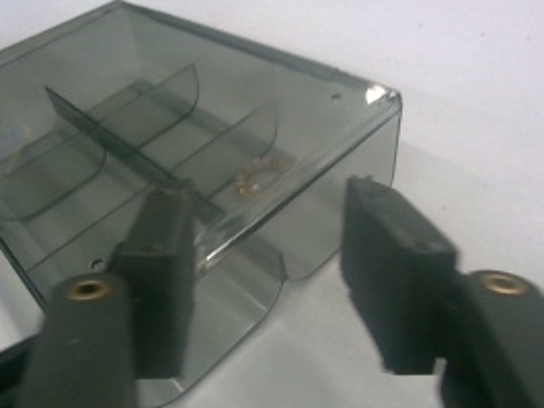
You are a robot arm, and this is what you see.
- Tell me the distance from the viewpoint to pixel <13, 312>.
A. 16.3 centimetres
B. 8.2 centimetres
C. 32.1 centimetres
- A. 16.3 centimetres
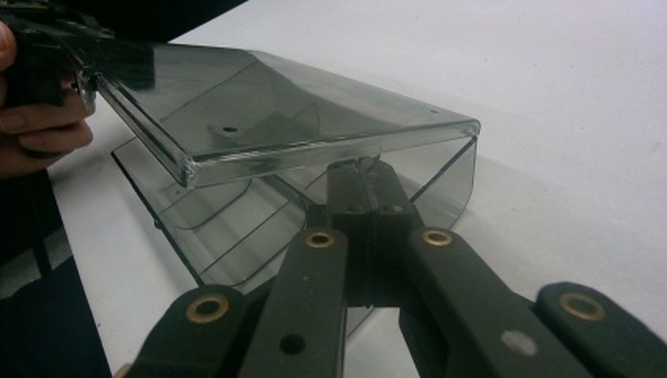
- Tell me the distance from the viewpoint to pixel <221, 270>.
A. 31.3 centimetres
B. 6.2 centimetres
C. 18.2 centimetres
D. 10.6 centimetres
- C. 18.2 centimetres
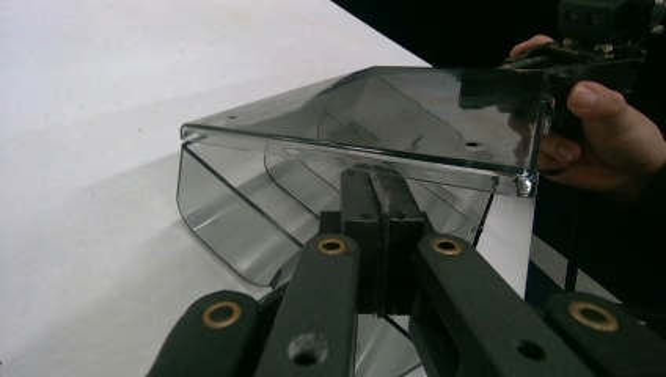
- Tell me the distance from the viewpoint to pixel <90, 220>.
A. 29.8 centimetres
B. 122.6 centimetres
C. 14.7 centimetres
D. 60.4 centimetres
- C. 14.7 centimetres
